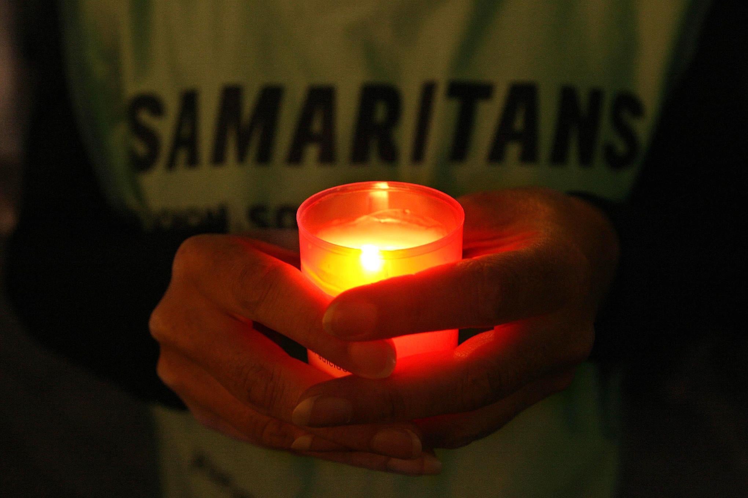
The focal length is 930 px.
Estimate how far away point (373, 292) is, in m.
0.280
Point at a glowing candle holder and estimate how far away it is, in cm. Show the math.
Location: (378, 244)
Opposite edges: (297, 220), (461, 257)
Size in the image = √((461 − 297)² + (257 − 220)²) = 168 px
Actual size ≈ 5.7 cm
Distance = focal length × actual size ÷ size in the image = 930 × 5.7 ÷ 168 = 31.6 cm
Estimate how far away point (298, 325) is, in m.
0.299
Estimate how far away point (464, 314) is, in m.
0.294
